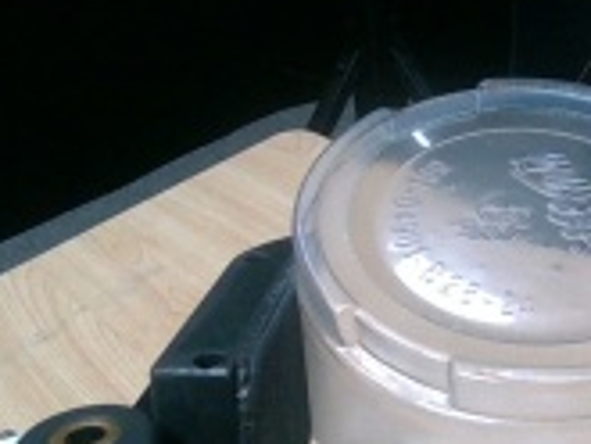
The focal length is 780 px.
[INFO] the point at 166,295 distance from lens (inches): 20.4
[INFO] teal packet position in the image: Teal packet not found.
[INFO] dist the point at 66,209 to the point at 19,277 (inches): 35.9
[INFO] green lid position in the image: No green lid in this image.
[INFO] pixel of the lid: 521,238
